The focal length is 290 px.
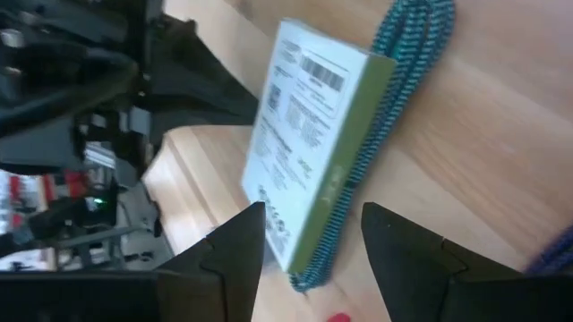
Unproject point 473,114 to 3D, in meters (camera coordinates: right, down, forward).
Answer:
(0.072, -0.019, 0.111)

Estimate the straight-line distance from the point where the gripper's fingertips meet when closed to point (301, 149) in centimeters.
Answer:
4.3

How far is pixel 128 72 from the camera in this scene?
153mm

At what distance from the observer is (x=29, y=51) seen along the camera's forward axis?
0.404 feet

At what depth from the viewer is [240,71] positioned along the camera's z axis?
229 mm

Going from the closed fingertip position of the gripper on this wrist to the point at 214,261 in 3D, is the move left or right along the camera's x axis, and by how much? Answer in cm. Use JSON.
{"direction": "left", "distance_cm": 2.6}

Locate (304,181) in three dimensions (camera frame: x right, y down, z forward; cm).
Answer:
(0.8, 0.9, 14.1)

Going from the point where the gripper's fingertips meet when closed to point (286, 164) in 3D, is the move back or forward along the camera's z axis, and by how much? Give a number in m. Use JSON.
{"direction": "forward", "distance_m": 0.045}

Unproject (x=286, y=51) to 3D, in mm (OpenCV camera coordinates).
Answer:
(-1, -61, 158)

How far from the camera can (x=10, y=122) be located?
12.1 centimetres

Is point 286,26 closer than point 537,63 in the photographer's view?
No

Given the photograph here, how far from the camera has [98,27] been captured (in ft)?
0.466

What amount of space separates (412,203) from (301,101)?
7.1 cm

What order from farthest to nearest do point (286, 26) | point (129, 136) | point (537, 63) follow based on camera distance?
point (129, 136) → point (286, 26) → point (537, 63)

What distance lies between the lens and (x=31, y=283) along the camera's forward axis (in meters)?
0.035

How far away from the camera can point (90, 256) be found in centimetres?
336.9

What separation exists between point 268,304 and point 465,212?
0.176 meters

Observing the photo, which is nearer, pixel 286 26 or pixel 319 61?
pixel 319 61

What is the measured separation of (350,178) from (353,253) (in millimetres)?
50

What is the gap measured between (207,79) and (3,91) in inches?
3.68

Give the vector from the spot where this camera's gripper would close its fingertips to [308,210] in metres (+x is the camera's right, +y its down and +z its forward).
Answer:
(-0.001, 0.004, 0.030)

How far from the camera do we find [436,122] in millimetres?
122

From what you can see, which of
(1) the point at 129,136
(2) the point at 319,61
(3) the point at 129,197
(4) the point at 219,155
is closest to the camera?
(2) the point at 319,61

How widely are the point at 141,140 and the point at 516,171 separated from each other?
211mm

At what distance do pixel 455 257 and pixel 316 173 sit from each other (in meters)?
0.074

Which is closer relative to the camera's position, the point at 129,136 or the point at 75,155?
the point at 75,155

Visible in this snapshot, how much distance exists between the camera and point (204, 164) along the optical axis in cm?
29.6
